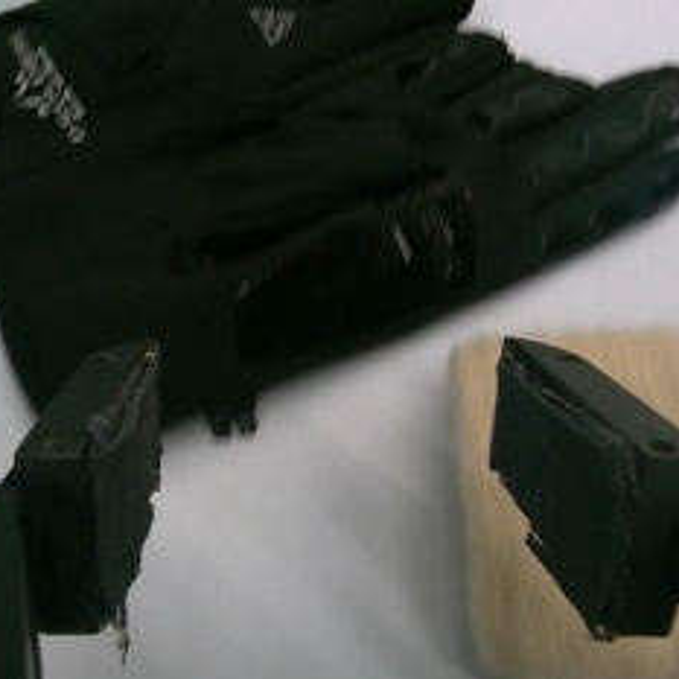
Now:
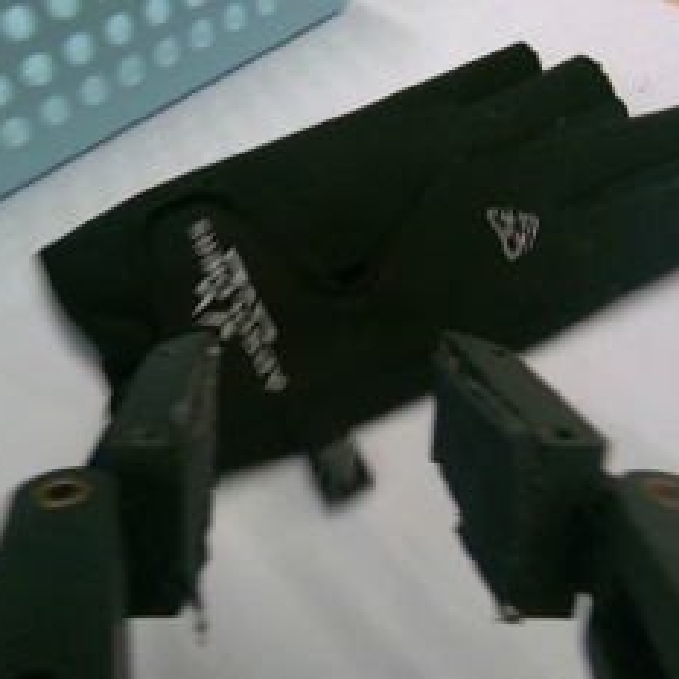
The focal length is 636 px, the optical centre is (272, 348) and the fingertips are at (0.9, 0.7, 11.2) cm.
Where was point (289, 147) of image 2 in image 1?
out of view
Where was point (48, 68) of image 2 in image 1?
out of view
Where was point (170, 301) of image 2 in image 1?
out of view
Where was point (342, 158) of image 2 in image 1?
out of view
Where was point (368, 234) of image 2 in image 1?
[154, 31]
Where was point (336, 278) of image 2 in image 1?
[129, 63]
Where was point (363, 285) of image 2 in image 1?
[152, 64]
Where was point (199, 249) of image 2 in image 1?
[16, 51]
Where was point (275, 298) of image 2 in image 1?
[80, 84]
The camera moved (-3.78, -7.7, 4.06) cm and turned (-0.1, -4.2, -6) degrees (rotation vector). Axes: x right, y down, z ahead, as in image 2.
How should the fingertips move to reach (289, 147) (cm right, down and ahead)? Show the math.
In image 1: out of view, so can't triangulate
Depth ≈ 18.9 cm
Right of the camera = (x − centre x) × depth ÷ focal length = (289 − 272) × 18.9 ÷ 636 = 0.5 cm
Down from the camera = (y − centre y) × depth ÷ focal length = (147 − 348) × 18.9 ÷ 636 = -6.0 cm
From the fingertips = (right, down, depth) − fingertips = (0.5, -6.0, 18.9) − (0.9, 0.7, 11.2) = (-0.4, -6.7, 7.7) cm
Is that point where the fingertips would close? no
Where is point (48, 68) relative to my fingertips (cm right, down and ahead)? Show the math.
In image 1: out of view, so can't triangulate
Depth ≈ 19.7 cm
Right of the camera = (x − centre x) × depth ÷ focal length = (48 − 272) × 19.7 ÷ 636 = -6.9 cm
Down from the camera = (y − centre y) × depth ÷ focal length = (68 − 348) × 19.7 ÷ 636 = -8.7 cm
From the fingertips = (right, down, depth) − fingertips = (-6.9, -8.7, 19.7) − (0.9, 0.7, 11.2) = (-7.8, -9.4, 8.5) cm
Is that point where the fingertips would close? no
